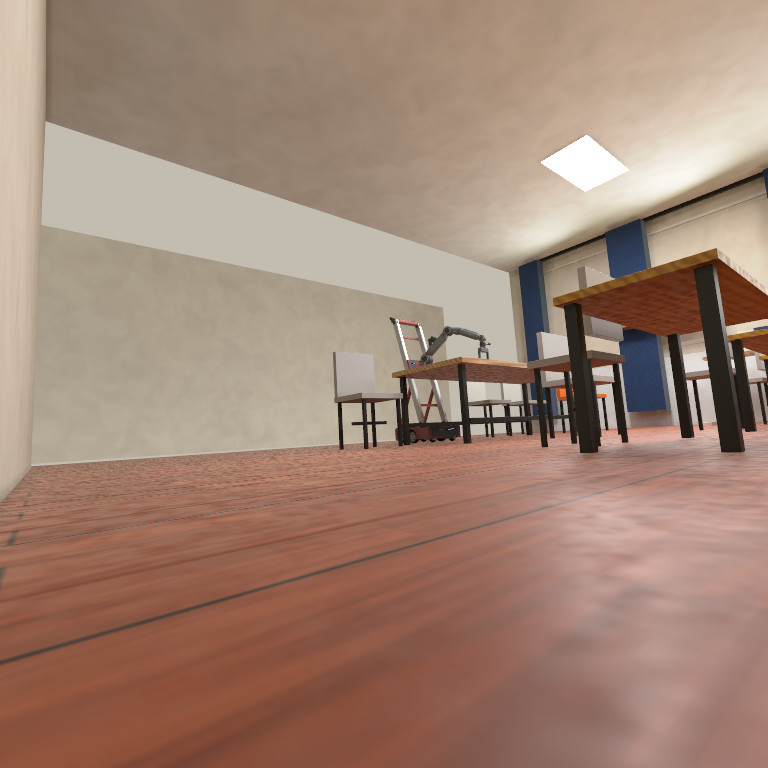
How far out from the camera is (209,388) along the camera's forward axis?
7.462m

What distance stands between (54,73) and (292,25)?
2098 mm

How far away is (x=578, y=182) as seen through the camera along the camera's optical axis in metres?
5.586

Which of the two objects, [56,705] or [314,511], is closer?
[56,705]

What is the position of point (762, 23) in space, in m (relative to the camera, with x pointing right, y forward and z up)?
(3.122, 3.481, 2.974)

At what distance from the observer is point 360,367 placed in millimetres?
4274

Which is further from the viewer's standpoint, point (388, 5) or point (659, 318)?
point (388, 5)

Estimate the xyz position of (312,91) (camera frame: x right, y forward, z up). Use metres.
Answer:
(-0.661, 3.899, 2.703)

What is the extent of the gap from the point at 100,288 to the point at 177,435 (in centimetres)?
259.8

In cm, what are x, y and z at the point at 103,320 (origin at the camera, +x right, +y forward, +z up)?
(-438.4, 659.4, 99.2)

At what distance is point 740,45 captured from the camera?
12.063ft

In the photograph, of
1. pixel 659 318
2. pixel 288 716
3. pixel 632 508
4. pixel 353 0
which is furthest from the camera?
pixel 353 0

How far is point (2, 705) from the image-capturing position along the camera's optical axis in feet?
0.649

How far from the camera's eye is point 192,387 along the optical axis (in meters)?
7.287

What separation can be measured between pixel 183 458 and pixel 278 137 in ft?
11.378

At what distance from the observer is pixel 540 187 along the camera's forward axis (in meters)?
5.687

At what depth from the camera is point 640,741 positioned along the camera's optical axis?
0.501 feet

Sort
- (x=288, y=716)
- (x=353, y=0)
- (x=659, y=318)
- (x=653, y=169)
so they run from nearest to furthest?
(x=288, y=716)
(x=659, y=318)
(x=353, y=0)
(x=653, y=169)

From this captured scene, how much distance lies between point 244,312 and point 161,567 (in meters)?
8.165

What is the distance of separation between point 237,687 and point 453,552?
0.245 metres

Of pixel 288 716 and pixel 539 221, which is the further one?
pixel 539 221

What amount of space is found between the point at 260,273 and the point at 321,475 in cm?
778.1

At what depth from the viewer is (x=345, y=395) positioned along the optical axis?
411.6 cm
